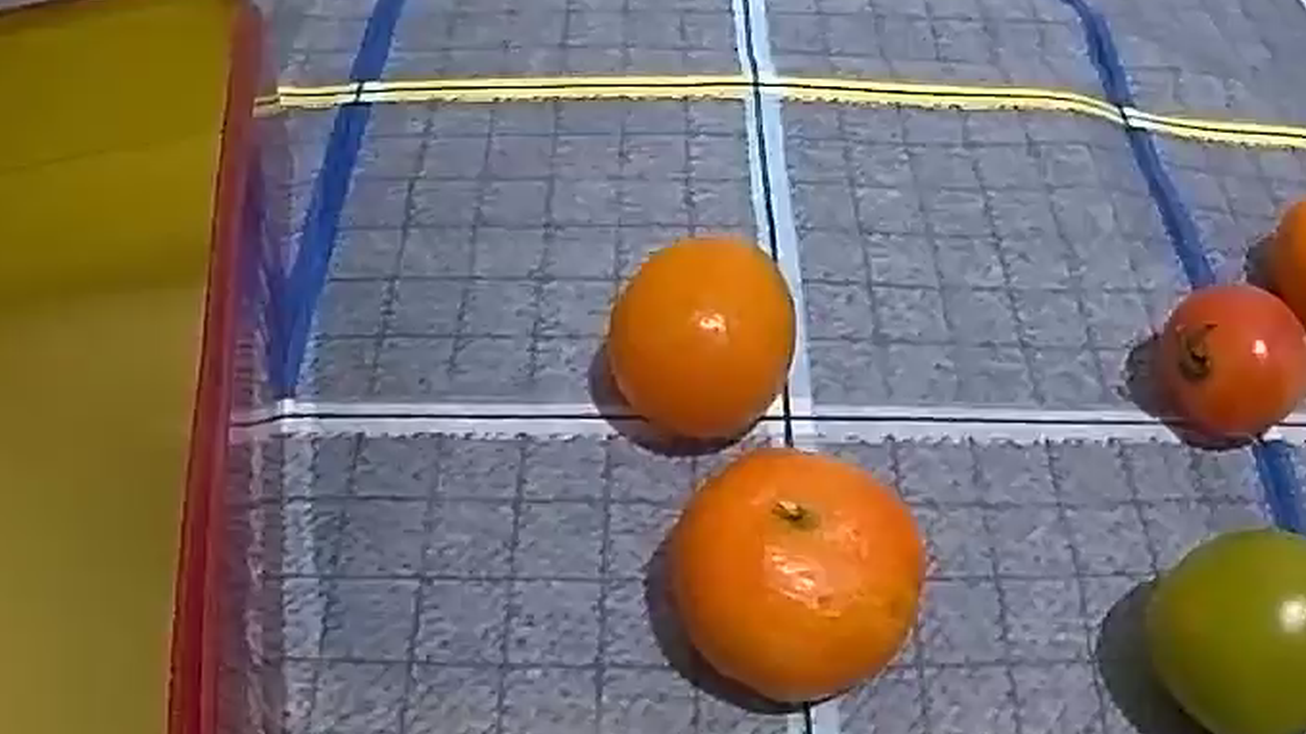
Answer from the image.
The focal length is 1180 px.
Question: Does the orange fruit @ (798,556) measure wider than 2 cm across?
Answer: Yep.

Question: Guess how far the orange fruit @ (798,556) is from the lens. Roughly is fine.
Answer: Around 17 cm.

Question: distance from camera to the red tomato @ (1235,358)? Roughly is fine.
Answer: Around 21 cm.

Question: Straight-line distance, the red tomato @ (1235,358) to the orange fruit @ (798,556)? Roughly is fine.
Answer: Around 11 cm.

